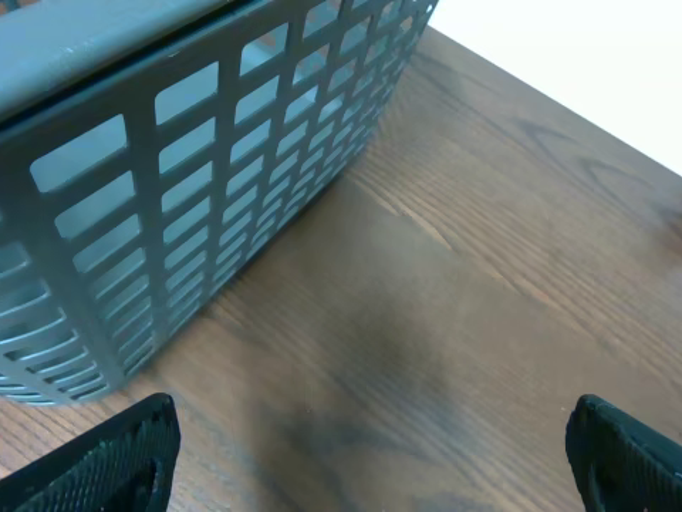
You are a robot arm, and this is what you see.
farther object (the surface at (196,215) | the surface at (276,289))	The surface at (276,289)
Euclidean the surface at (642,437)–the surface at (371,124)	13 inches
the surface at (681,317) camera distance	18 inches
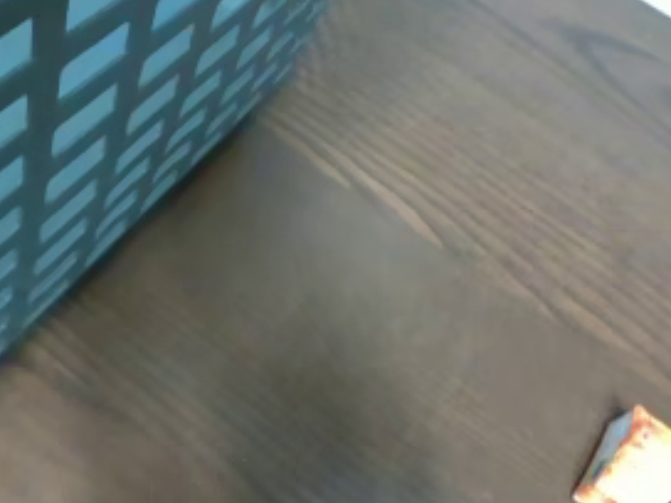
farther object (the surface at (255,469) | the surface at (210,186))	The surface at (210,186)
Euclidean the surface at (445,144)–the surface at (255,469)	9 inches
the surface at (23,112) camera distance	8 inches
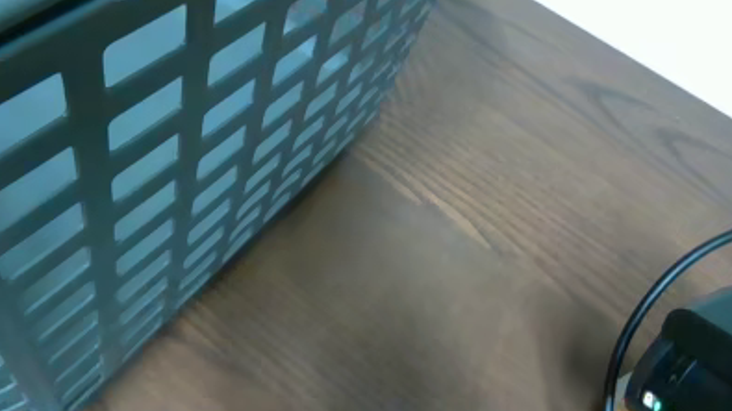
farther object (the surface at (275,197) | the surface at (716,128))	The surface at (716,128)
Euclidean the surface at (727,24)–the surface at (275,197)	19 inches
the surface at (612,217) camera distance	19 inches
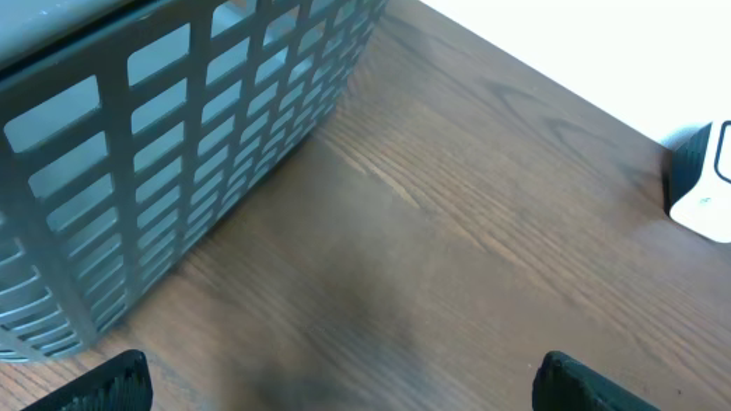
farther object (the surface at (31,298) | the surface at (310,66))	The surface at (310,66)
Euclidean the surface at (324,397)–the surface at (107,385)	10 inches
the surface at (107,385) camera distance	3 inches
